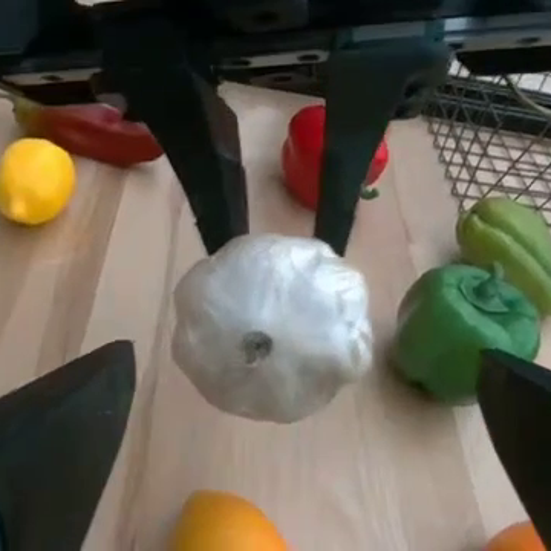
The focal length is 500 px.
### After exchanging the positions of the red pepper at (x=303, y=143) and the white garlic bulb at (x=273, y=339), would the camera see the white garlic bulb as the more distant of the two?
Yes

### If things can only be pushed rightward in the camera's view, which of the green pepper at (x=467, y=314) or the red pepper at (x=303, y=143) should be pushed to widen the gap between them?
The green pepper

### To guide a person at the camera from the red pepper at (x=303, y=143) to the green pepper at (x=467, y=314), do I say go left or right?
Right

